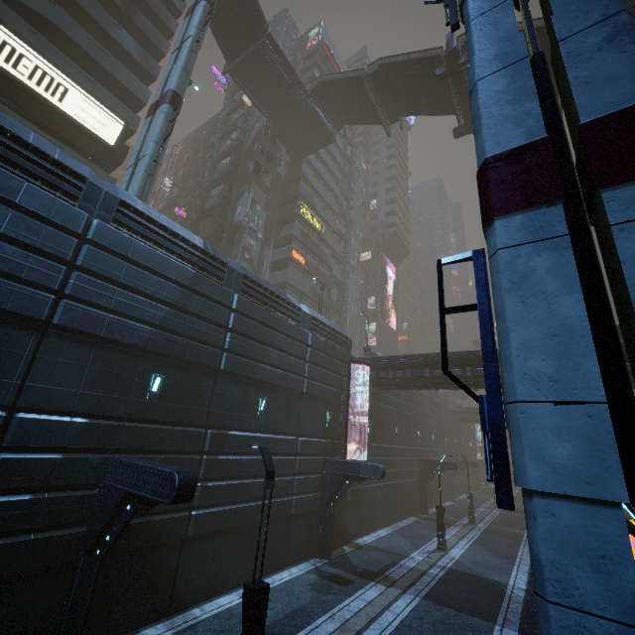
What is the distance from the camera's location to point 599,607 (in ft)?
9.18

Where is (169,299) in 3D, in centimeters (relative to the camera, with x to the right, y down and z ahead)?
(-553, -68, 1183)

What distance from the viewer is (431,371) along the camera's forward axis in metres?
22.1

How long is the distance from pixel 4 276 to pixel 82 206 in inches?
128

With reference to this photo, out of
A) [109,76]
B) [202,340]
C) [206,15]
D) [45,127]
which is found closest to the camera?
[202,340]

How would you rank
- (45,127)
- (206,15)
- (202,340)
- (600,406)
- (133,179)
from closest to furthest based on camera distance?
(600,406) < (202,340) < (133,179) < (206,15) < (45,127)

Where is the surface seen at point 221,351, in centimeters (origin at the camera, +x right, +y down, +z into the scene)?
(-416, 149, 1380)

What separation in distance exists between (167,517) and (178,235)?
34.2 feet

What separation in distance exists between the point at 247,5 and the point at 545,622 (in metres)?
38.7

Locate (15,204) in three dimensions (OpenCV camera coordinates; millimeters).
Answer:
(-8111, -3023, 8523)

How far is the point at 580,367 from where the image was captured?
3.39 meters

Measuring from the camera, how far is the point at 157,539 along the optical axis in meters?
10.4

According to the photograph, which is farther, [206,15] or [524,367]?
[206,15]

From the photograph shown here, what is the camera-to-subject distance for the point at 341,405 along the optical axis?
2159 cm

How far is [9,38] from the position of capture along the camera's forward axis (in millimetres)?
17609

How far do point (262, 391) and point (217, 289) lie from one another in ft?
17.7

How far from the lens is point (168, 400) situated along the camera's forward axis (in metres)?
11.5

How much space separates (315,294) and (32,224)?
30.2 meters

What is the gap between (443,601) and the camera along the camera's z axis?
13.5m

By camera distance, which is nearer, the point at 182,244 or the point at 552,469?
the point at 552,469

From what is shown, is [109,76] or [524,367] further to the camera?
[109,76]

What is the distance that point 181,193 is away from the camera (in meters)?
41.9

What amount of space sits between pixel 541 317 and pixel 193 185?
44.5 meters
